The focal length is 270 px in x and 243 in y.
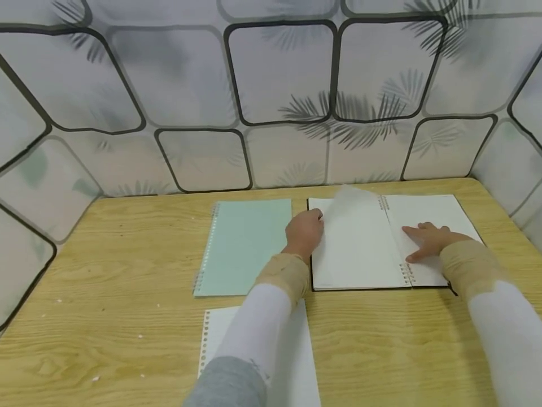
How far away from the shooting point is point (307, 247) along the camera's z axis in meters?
0.478

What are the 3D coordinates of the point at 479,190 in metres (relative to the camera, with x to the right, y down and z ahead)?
(0.524, -0.037, 0.635)

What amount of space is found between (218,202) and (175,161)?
0.472 feet

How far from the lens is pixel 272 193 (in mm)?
691

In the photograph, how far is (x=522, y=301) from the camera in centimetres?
29.0

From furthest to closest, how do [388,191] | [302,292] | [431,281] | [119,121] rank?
[388,191] → [119,121] → [431,281] → [302,292]

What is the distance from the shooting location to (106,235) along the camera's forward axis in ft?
2.076

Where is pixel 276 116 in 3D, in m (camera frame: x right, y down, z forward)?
(0.014, -0.202, 0.569)

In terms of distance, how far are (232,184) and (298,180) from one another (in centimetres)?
17.0

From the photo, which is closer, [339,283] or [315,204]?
[339,283]

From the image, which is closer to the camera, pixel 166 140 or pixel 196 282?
pixel 196 282

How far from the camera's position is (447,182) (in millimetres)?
663

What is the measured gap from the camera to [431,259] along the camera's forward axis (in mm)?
462

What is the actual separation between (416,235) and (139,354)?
0.541m

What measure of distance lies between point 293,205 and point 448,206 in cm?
36.5

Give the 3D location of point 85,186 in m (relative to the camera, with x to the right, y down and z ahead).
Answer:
(-0.429, -0.045, 0.676)

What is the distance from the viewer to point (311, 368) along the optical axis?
1.366 feet

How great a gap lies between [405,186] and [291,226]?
35.0 cm

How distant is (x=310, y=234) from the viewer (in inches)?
19.68

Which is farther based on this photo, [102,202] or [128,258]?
[102,202]

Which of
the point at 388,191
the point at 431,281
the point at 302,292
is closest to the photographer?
the point at 302,292

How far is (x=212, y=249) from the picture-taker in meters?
0.574

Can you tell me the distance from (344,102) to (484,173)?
1.370 ft
